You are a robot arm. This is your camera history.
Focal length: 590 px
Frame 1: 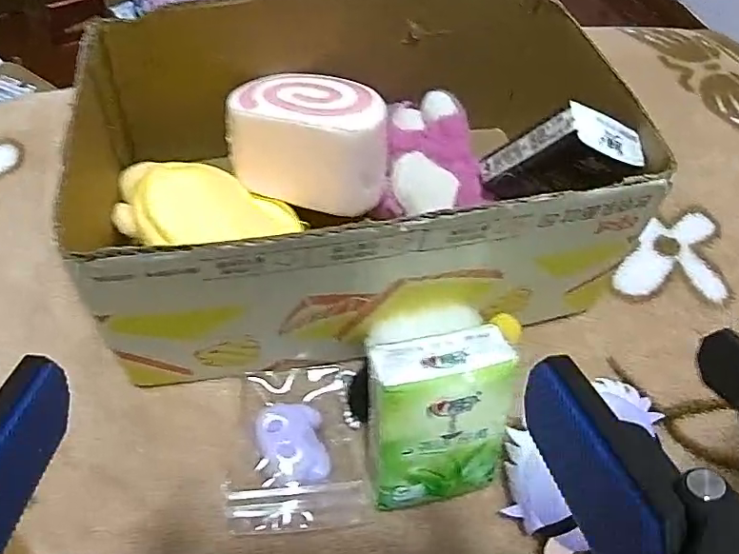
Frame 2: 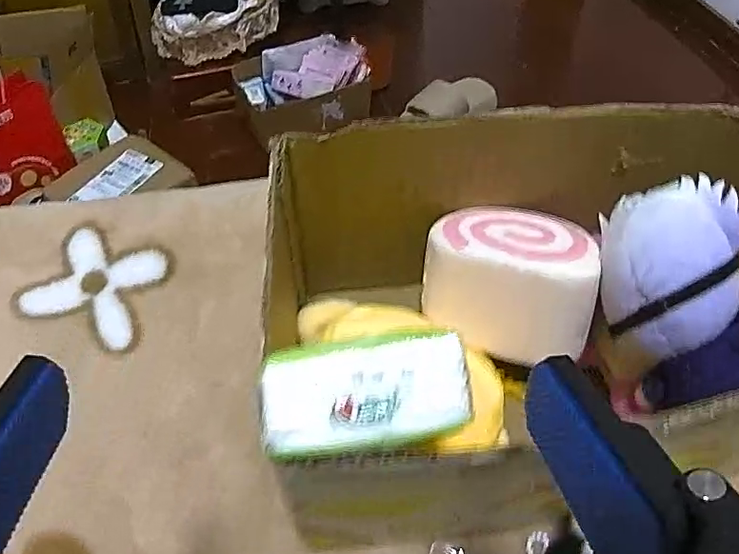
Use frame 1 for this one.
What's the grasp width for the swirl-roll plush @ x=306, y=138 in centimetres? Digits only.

7.9

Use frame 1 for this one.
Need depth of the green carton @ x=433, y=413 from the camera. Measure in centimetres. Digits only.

19.5

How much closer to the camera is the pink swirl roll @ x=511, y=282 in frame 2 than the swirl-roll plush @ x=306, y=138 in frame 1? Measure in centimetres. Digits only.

4.4

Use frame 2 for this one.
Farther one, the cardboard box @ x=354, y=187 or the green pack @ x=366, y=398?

cardboard box

